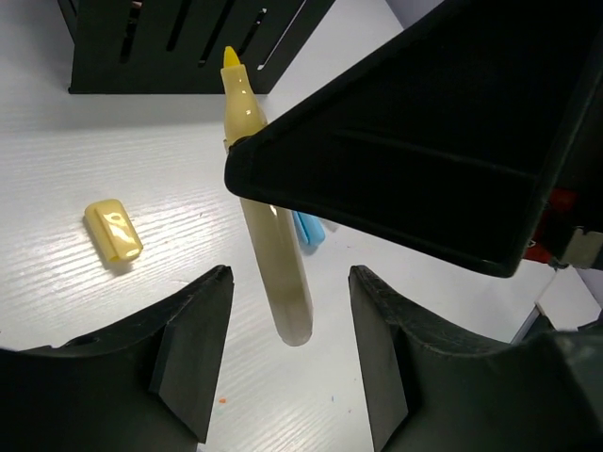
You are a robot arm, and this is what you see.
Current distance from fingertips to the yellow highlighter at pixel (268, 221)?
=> 1.4 inches
